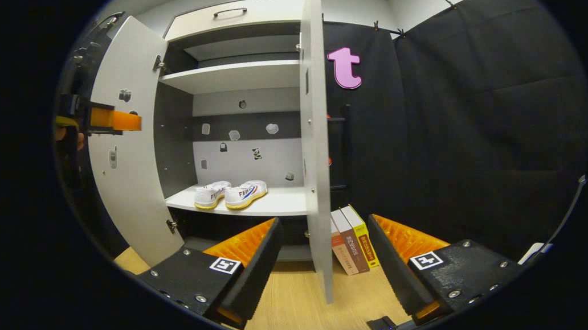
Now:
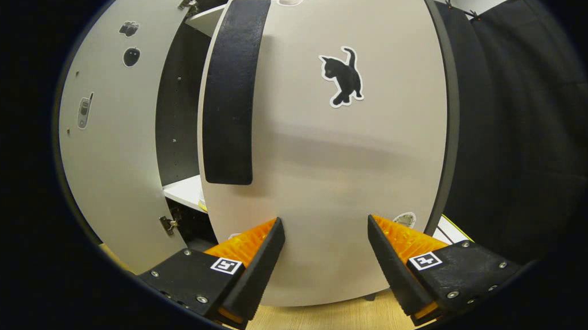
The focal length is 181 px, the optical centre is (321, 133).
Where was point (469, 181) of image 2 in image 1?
[386, 178]
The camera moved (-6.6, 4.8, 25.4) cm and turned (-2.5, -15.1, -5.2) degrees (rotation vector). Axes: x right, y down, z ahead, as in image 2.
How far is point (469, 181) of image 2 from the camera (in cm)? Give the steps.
Same point in image 1: (386, 178)
Lens distortion: too large to triangulate
Estimated depth ~ 55.4 cm
